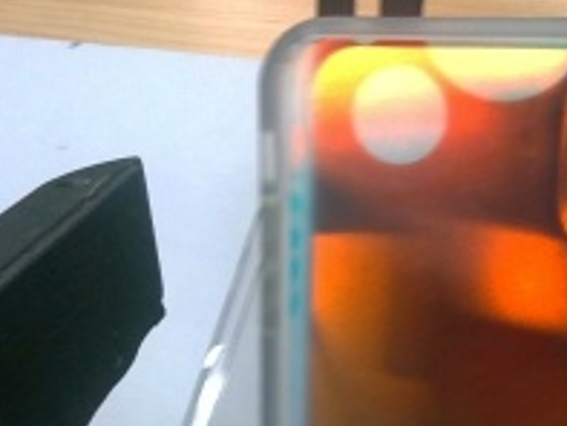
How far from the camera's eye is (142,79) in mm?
263

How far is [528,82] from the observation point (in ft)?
0.29

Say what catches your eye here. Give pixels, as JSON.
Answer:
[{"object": "clear rack", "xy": [220, 378]}]

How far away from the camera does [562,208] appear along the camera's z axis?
3.55 inches

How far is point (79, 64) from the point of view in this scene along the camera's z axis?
0.915ft

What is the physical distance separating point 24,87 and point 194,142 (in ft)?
0.29

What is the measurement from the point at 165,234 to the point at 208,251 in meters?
0.02

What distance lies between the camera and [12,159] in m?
0.26

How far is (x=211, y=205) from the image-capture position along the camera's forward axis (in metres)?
0.22

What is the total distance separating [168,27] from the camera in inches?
12.21

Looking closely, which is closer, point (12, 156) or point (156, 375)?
point (156, 375)

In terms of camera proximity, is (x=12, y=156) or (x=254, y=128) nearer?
(x=254, y=128)

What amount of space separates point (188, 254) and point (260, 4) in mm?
143

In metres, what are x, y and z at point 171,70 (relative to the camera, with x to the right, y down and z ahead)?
(-0.043, -0.057, 0.261)

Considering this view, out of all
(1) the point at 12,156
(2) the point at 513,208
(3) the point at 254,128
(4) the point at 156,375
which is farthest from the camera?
(1) the point at 12,156

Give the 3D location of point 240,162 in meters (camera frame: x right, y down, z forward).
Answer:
(-0.014, -0.018, 0.226)

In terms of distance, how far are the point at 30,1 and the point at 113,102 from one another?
5.13 inches

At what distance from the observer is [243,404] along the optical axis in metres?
0.18
